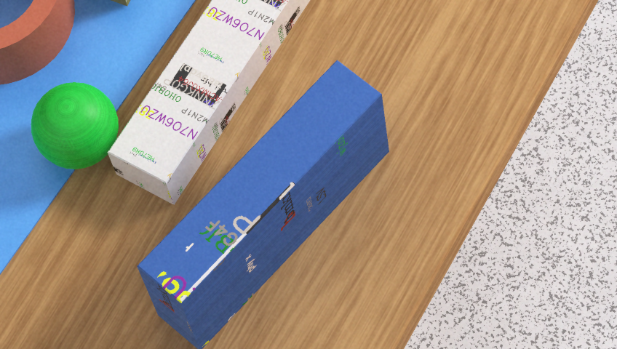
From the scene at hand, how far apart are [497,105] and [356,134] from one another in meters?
0.12

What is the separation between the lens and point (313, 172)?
4.358ft

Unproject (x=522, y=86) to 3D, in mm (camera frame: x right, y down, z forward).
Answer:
(141, -58, 1426)

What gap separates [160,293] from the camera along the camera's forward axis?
131.6 centimetres

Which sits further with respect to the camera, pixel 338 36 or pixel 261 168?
pixel 338 36

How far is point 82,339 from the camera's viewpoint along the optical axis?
137.9 cm

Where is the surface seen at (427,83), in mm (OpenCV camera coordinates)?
(79, -60, 1432)

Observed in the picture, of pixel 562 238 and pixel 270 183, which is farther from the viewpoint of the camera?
pixel 562 238

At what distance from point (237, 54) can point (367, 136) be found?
112 mm

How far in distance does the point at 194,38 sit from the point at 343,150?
0.14 metres

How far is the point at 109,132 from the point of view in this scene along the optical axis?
1395 millimetres

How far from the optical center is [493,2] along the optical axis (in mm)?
1453

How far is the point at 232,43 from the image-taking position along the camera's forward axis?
4.648 ft

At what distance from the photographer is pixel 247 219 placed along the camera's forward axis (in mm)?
1309

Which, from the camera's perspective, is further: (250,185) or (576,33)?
(576,33)

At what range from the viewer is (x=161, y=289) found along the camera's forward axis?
4.275 feet

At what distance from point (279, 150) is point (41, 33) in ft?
0.67
